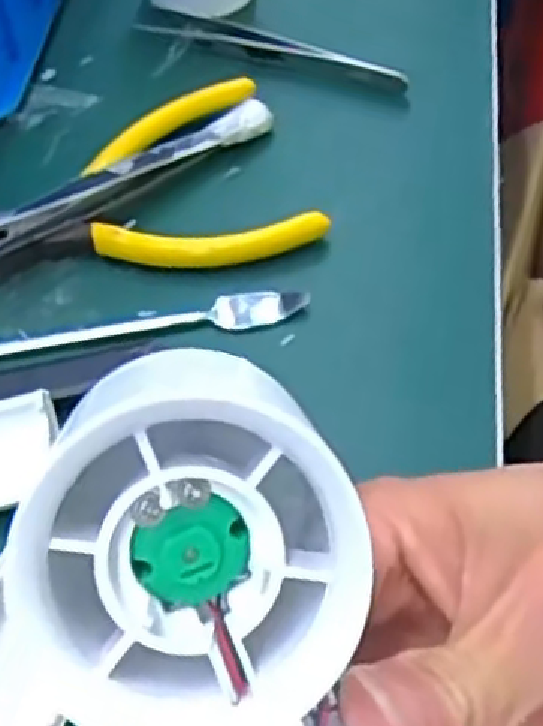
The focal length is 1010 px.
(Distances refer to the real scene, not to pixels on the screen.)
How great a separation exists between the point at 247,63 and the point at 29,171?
3.81 inches

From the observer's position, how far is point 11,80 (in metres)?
0.389

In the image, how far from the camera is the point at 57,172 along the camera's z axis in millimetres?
369

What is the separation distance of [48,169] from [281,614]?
0.240 metres

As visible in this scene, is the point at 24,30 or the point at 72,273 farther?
the point at 24,30

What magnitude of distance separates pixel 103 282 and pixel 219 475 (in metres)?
0.184

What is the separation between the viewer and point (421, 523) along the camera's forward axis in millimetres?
231

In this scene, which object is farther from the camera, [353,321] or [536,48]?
[536,48]

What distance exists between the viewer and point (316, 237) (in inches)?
13.43

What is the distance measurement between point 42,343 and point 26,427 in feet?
0.125

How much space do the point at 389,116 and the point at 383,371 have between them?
0.367 feet

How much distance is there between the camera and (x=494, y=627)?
0.204m

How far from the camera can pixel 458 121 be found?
378mm

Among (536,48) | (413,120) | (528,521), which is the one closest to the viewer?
(528,521)

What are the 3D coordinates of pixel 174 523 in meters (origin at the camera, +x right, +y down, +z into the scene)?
(-0.016, 0.026, 0.173)

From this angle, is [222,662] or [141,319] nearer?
[222,662]

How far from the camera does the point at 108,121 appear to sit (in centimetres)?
38.8

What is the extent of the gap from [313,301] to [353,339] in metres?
0.018

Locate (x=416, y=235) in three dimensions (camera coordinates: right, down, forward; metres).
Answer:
(0.051, -0.044, 0.349)

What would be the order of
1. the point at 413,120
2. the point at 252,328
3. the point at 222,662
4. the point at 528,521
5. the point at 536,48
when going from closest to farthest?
the point at 222,662
the point at 528,521
the point at 252,328
the point at 413,120
the point at 536,48

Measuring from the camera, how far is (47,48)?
0.415m

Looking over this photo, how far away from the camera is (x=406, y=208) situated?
0.357 meters

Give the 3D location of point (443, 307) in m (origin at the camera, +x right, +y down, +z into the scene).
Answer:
(0.057, -0.019, 0.336)
